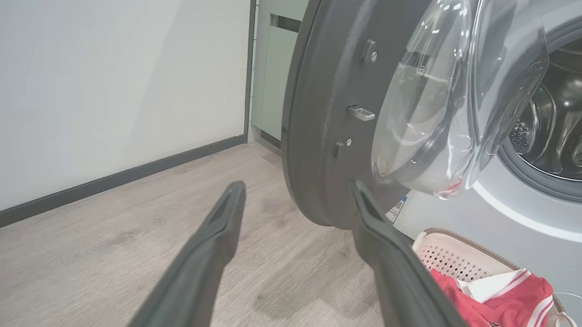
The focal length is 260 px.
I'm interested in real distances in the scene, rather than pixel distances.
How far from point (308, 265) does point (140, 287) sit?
395 millimetres

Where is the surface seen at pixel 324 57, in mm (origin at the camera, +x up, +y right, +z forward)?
(74, 24, 181)

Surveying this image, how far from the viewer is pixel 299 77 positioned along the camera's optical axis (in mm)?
190

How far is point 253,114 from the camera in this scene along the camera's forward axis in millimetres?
1102

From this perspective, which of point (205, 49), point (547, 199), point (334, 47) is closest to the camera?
point (334, 47)

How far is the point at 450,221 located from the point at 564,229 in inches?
8.81

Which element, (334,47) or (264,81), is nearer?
(334,47)

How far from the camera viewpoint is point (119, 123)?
0.772 meters

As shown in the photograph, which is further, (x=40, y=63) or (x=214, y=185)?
(x=214, y=185)

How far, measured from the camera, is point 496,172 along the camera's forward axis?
54.5 cm

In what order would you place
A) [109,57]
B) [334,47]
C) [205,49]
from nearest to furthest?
[334,47] < [109,57] < [205,49]

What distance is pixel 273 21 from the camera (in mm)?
862

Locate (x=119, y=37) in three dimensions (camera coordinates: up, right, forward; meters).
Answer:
(0.326, -0.442, 0.676)

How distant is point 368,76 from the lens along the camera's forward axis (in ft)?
0.683

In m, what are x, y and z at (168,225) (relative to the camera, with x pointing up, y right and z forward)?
(-0.177, -0.345, 0.725)

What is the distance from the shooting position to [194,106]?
0.920 meters

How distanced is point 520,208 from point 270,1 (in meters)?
0.907

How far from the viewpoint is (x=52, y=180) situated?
2.332 feet

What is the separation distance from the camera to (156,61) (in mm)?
763

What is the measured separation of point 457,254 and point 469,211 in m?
0.111

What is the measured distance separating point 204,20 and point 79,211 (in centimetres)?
67.4

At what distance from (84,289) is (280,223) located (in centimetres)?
48.6

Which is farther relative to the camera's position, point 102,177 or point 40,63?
point 102,177
